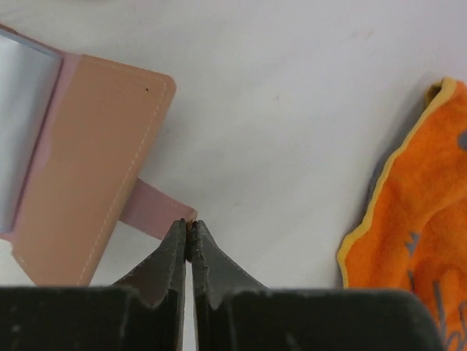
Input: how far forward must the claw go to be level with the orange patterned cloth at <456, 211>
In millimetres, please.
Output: 69
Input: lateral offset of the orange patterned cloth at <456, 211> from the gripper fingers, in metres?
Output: right: 0.21
